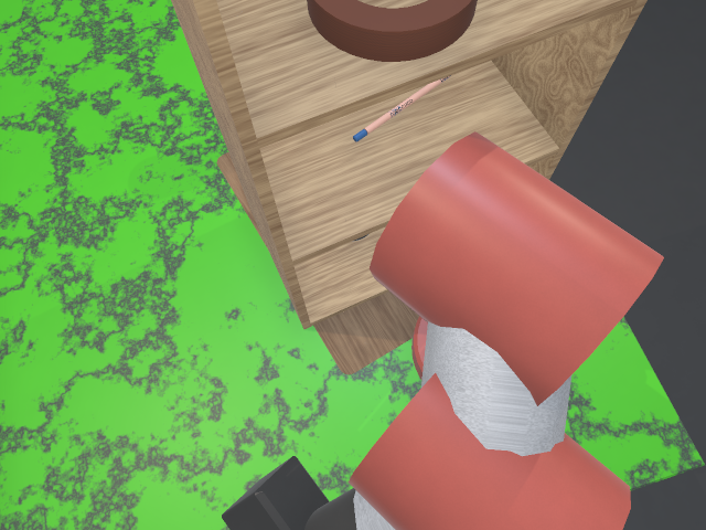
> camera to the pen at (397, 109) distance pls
about 0.541m
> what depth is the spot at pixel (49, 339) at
about 0.647m
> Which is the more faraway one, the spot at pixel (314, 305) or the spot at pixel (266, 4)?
the spot at pixel (314, 305)
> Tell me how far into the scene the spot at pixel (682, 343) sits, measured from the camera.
about 1.413m
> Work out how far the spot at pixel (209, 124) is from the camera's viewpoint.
about 0.778m
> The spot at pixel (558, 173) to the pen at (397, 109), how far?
about 1.251m
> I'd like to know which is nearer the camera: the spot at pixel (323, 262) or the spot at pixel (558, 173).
the spot at pixel (323, 262)
